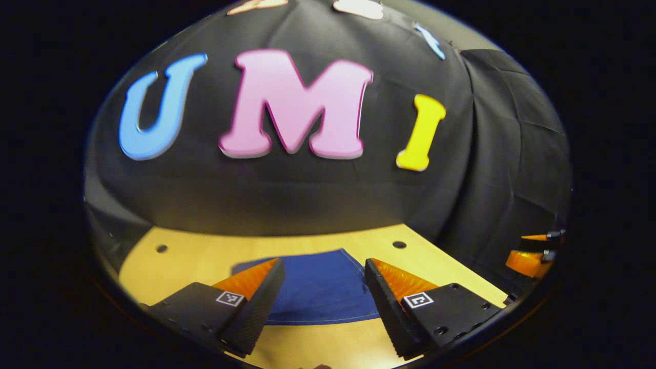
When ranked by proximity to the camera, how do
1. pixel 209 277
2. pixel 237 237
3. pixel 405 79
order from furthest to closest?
pixel 237 237
pixel 405 79
pixel 209 277

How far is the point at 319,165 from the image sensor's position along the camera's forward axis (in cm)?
43.8

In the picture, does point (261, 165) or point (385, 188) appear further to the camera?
point (385, 188)

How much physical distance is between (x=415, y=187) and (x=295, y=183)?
461 millimetres

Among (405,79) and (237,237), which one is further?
(237,237)

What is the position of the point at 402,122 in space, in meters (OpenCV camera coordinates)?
(0.239, -0.231, 0.444)

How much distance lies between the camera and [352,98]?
36.4 cm

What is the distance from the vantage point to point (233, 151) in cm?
34.6

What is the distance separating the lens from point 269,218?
0.488 meters

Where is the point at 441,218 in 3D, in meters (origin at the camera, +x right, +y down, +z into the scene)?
(0.600, 0.187, 0.701)

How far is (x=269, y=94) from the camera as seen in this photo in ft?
0.997

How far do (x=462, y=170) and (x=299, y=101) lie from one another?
2.701ft

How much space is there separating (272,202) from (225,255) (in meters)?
0.255

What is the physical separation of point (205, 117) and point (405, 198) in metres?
0.721

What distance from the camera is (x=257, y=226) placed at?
0.492 metres

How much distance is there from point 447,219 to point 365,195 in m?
0.594

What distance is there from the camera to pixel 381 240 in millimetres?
589

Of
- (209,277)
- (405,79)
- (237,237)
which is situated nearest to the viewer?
(209,277)

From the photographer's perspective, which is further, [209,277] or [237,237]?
[237,237]

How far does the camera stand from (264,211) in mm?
470

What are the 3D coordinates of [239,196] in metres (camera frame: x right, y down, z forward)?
(-0.249, 0.031, 0.418)

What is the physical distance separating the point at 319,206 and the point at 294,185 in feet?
0.381

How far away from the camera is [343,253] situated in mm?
488
